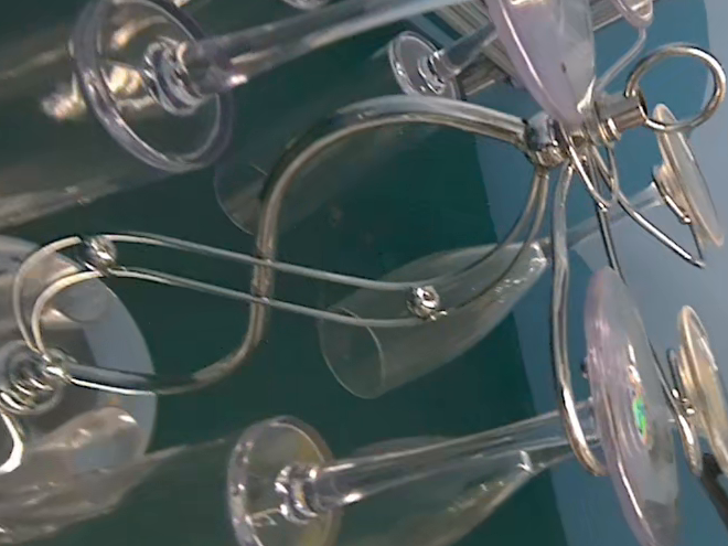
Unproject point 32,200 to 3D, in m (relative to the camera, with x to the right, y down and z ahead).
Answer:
(-0.089, -0.019, 0.258)

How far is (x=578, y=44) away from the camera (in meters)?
0.165

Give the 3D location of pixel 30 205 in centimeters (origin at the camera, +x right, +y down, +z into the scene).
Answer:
(-9.1, -1.8, 26.1)

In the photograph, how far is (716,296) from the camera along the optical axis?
0.778 metres

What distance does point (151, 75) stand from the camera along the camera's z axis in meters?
0.221

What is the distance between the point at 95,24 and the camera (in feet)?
0.707

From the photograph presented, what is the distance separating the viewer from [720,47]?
2.652 ft

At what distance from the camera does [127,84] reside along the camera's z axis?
8.54 inches

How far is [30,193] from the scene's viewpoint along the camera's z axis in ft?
0.835

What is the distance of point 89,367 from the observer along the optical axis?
1.462 ft

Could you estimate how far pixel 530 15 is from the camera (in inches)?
5.76
